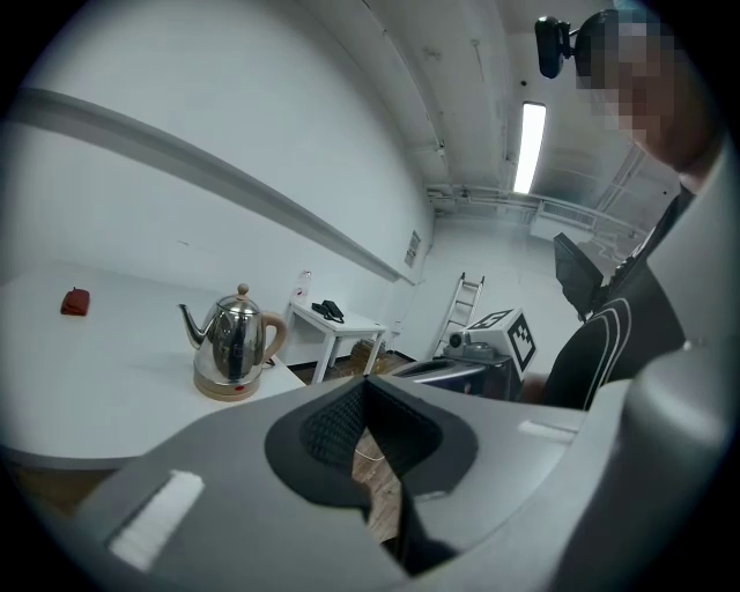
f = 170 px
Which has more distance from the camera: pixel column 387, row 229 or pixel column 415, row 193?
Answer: pixel column 415, row 193
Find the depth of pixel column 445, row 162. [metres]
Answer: 1.82
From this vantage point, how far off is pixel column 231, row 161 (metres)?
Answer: 0.64
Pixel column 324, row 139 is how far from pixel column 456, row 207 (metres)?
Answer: 2.77
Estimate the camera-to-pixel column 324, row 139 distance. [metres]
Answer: 1.02
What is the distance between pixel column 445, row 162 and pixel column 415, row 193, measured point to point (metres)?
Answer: 0.64
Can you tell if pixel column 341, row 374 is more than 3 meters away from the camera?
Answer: No
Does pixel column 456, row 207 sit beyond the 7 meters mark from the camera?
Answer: No
